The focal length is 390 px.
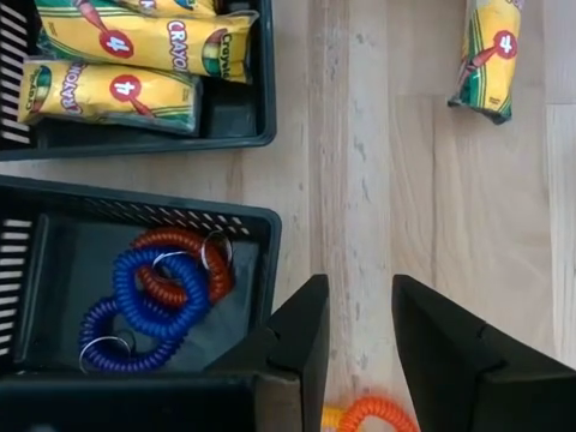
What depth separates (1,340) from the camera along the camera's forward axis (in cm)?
22.0

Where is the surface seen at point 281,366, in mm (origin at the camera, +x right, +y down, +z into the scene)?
(-1, 23, 59)

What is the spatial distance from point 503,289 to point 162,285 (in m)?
0.191

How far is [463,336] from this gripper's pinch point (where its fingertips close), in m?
0.043

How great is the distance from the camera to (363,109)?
22.4 cm

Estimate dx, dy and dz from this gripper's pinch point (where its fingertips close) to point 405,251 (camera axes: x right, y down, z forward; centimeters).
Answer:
(4.7, 0.0, 10.9)

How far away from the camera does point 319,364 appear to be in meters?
0.079

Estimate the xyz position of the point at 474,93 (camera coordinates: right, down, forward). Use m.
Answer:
(0.096, -0.063, 0.191)

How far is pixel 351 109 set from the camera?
22.4 centimetres

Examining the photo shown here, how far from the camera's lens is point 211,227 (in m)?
0.205

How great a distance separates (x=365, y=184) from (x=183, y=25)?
12.2cm

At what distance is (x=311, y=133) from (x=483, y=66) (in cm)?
9.7

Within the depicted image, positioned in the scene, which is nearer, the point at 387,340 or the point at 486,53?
the point at 486,53

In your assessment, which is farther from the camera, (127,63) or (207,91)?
(207,91)

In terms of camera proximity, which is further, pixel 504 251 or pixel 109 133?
pixel 109 133

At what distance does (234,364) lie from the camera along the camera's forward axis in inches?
2.40

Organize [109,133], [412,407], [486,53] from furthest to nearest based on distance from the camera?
[109,133]
[412,407]
[486,53]

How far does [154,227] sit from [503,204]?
0.199m

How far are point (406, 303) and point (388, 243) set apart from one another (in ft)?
0.434

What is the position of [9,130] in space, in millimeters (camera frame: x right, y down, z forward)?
(-146, -45, 218)

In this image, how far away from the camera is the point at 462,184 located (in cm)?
21.7

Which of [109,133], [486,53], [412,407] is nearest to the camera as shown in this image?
[486,53]

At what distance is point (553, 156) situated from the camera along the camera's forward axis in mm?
213

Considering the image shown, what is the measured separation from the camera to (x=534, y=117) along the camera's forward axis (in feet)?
0.706

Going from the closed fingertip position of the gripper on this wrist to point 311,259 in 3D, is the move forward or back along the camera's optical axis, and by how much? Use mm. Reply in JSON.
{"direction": "forward", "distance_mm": 113}

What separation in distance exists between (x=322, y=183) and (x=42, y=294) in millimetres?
170

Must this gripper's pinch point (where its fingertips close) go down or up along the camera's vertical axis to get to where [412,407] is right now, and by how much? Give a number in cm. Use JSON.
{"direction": "down", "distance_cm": 8.8}
